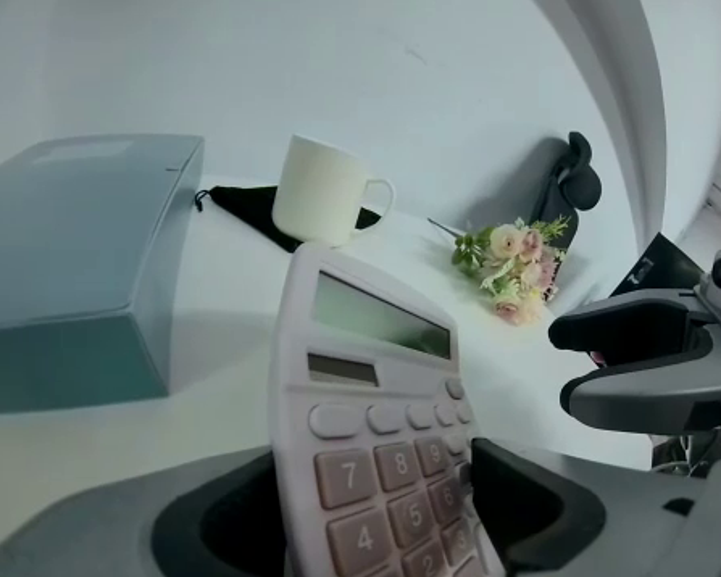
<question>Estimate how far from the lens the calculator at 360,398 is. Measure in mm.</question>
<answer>94 mm.</answer>
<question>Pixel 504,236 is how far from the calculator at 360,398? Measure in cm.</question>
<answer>27.7 cm.</answer>
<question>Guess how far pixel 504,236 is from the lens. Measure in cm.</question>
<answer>27.4 cm.</answer>
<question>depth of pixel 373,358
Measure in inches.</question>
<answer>4.2 in.</answer>
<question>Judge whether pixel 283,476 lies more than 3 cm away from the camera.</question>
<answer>Yes.</answer>
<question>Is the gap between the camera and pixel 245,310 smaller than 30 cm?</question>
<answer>Yes.</answer>
